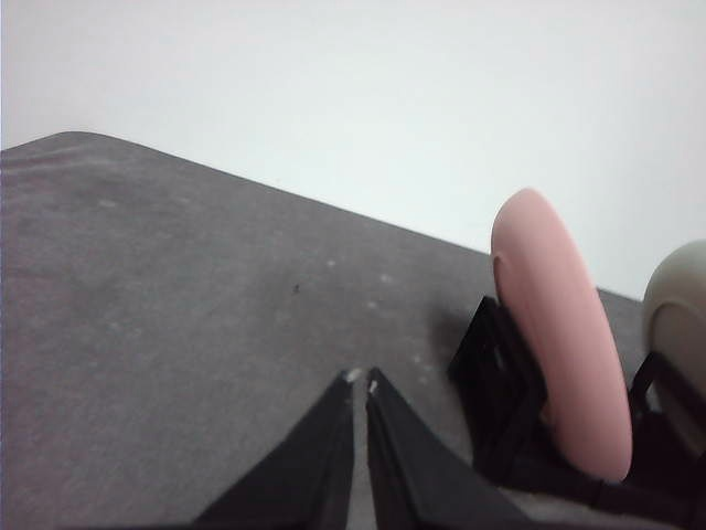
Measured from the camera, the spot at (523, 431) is 31.7 cm away.
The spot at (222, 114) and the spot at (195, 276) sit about 33.2 cm from each other.
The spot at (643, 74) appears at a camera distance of 65.8 cm.
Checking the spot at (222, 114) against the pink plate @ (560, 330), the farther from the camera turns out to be the spot at (222, 114).
